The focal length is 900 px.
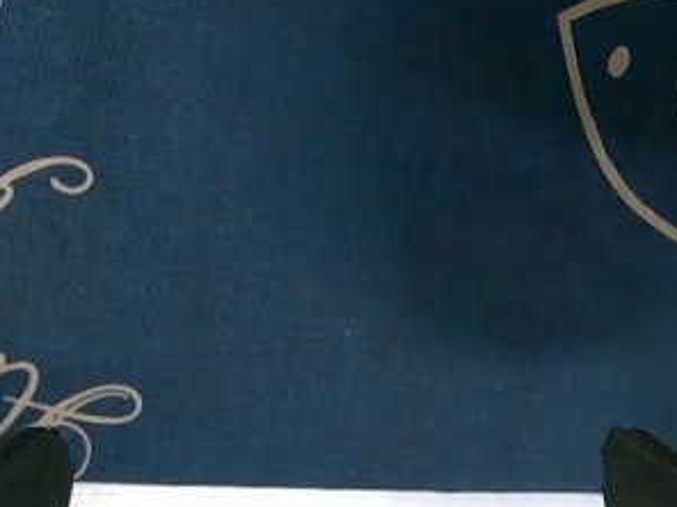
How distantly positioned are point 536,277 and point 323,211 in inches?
3.65

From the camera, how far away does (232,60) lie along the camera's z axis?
27.5 centimetres

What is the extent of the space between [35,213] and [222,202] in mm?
55

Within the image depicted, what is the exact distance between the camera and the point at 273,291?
29.4 centimetres

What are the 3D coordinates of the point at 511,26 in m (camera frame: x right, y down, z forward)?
(0.059, -0.077, 0.314)

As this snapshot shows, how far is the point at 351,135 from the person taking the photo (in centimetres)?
29.6

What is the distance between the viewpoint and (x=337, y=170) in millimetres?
296

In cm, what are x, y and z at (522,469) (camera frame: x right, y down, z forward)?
(7.5, 8.8, 35.5)

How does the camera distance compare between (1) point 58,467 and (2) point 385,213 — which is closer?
(1) point 58,467

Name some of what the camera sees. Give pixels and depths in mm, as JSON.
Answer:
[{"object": "placemat", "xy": [316, 129], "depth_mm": 291}]

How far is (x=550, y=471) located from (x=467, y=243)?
109mm

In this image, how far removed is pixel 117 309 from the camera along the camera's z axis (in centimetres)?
27.4

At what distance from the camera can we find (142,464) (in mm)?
286

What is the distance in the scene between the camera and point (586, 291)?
13.78 inches

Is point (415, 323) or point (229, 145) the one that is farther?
point (415, 323)

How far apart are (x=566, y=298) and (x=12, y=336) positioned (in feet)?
0.662

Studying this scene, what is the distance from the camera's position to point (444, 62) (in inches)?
12.03
